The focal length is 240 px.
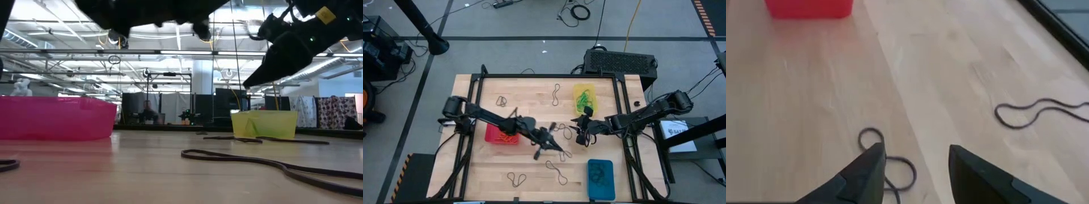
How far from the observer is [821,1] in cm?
31.9

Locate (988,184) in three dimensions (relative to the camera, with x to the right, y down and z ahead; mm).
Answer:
(23, 24, 71)

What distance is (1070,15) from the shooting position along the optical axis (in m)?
2.61

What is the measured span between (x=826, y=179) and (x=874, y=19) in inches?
9.81

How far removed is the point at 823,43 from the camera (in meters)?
0.31

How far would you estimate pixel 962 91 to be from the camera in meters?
0.30

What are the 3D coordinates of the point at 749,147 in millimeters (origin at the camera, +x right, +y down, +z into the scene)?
(-140, 40, 206)

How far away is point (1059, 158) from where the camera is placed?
26.3 cm

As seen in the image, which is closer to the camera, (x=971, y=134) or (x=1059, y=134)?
(x=971, y=134)

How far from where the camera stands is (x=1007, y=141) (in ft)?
0.87

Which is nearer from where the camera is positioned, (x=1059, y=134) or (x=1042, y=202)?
(x=1042, y=202)

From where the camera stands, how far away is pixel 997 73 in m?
0.34

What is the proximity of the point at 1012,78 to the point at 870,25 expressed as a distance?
0.21 m

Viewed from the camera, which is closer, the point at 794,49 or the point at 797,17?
the point at 794,49

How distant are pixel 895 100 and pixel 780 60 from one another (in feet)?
0.47

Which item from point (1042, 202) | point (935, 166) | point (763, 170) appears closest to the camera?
point (1042, 202)

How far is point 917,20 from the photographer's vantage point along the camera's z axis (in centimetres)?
38.2

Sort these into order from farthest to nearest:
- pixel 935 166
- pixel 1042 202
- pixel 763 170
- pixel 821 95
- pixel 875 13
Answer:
pixel 875 13 > pixel 821 95 > pixel 935 166 > pixel 763 170 > pixel 1042 202

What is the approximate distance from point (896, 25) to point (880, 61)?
0.275 ft

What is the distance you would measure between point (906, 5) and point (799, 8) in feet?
0.55

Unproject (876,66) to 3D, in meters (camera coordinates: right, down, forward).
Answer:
(-0.039, -0.044, 0.300)

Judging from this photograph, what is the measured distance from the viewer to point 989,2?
0.46 meters

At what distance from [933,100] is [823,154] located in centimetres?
13.5
